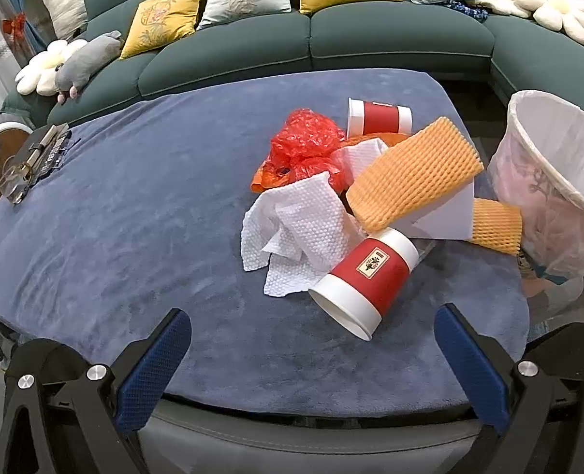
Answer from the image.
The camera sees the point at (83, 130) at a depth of 65.7 cm.
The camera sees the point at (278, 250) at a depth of 31.6 cm.
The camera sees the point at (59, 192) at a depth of 51.3 cm.
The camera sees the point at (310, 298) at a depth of 29.8 cm.
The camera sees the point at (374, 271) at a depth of 23.3 cm.
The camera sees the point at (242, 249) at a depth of 33.2 cm.
